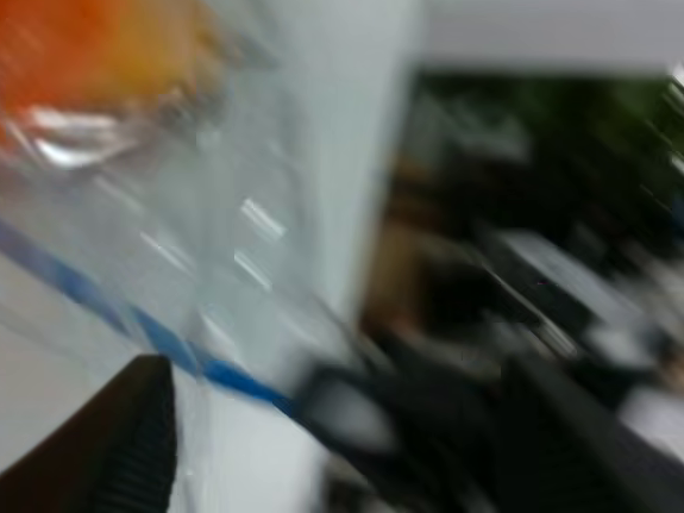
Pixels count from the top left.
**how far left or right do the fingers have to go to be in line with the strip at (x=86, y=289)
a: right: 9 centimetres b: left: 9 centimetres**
b

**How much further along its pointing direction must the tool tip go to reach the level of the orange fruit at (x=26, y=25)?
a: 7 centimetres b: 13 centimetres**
b

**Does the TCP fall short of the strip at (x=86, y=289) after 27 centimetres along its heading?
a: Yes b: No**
b

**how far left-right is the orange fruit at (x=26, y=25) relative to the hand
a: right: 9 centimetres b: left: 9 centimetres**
b

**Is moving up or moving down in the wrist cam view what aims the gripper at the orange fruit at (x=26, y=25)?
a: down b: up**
b

